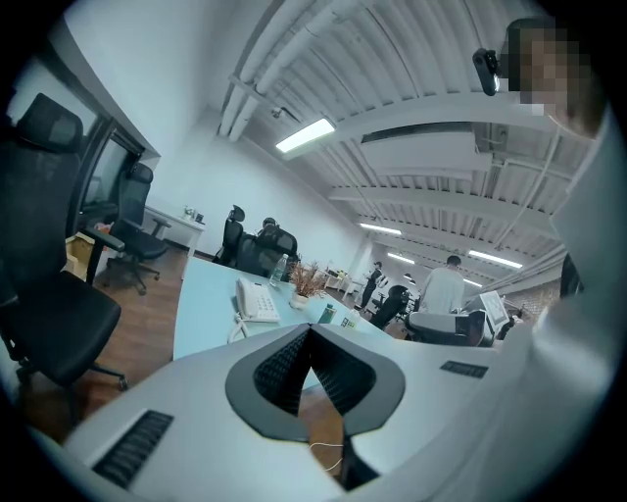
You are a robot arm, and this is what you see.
(1) Estimate the distance from the camera to the telephone.
Solution: 0.58 meters.
(2) Is the distance from the camera to the spot at pixel (x=226, y=260) smaller than the distance from the camera to the spot at pixel (x=225, y=173)? (Y/N)
Solution: Y.
(3) I'd like the distance from the camera to the spot at pixel (x=314, y=195).
Solution: 3.95 meters.
